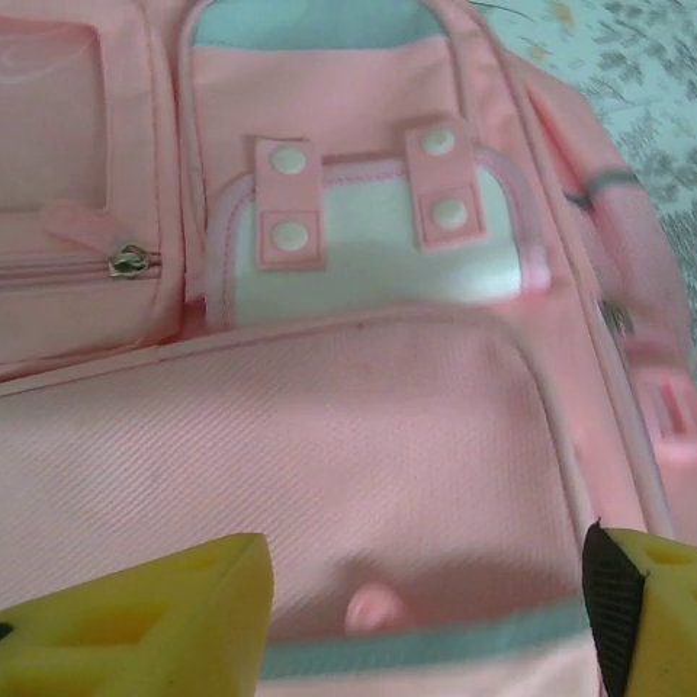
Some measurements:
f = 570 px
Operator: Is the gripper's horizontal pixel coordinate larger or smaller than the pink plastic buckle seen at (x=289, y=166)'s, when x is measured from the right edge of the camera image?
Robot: smaller
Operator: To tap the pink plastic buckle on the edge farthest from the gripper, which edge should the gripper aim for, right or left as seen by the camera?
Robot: left
